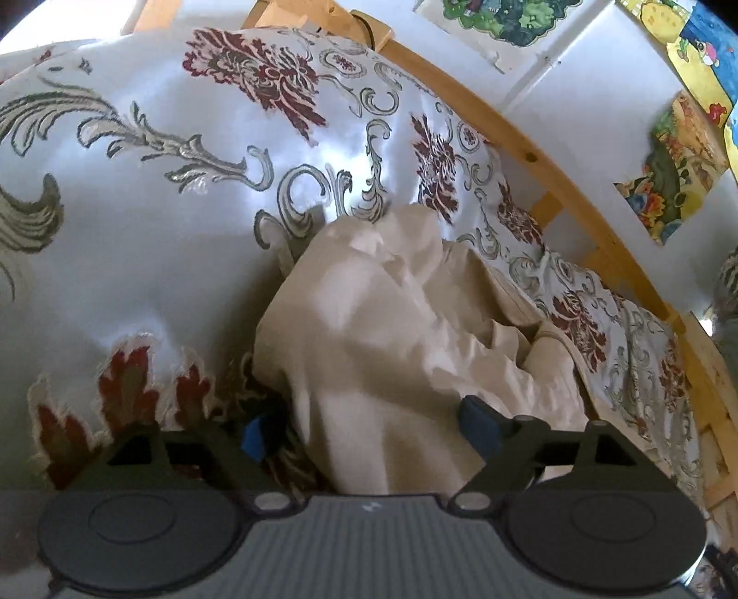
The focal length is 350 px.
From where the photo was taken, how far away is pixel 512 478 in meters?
0.065

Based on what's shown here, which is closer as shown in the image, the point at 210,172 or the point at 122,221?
the point at 122,221

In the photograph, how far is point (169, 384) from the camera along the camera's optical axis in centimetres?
11.3

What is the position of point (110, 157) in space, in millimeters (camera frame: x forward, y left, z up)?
(97, 107, 66)

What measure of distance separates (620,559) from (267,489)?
0.070 meters

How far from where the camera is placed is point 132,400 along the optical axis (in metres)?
0.099

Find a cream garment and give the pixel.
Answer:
[392,323]

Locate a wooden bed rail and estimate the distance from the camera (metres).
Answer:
(531, 152), 0.588 metres

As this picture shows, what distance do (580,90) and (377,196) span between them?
62.2 centimetres

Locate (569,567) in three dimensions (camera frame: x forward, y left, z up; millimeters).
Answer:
(36, -31, -39)

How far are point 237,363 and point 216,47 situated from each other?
0.234 meters

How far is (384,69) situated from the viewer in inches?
15.41

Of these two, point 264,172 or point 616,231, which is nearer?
point 264,172

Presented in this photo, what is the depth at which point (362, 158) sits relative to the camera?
30.7cm

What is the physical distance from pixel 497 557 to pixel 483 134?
704 mm

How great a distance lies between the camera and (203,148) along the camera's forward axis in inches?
5.51

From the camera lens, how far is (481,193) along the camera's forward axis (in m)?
0.563

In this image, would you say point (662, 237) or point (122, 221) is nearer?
point (122, 221)

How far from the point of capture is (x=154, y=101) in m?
0.118
